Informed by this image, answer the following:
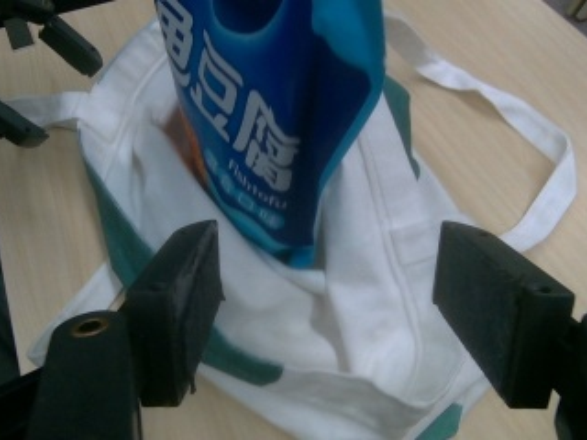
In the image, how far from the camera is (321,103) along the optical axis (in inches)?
5.75

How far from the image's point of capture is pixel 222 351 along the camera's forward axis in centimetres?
19.6

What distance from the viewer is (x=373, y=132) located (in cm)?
24.2

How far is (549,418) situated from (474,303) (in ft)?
0.785

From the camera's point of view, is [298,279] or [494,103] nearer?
[298,279]

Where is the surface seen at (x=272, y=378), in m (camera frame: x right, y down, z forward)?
(-0.010, 0.078, 0.195)

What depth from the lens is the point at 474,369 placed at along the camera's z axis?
243 mm

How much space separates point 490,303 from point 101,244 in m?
0.286

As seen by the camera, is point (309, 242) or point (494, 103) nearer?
point (309, 242)

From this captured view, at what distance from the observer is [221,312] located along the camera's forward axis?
8.93 inches

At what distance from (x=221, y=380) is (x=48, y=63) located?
1.114 feet

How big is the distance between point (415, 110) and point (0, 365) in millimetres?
394

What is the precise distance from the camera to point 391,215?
24.1 centimetres

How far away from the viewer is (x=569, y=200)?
32.5 centimetres

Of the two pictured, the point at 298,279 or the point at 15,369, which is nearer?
the point at 298,279

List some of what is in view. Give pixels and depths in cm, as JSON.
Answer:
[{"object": "bag", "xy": [362, 351], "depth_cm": 22.8}, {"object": "pouch", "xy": [270, 120], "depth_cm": 16.1}]

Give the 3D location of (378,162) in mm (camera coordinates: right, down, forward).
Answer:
(51, -35, 241)

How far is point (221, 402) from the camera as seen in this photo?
0.251 m
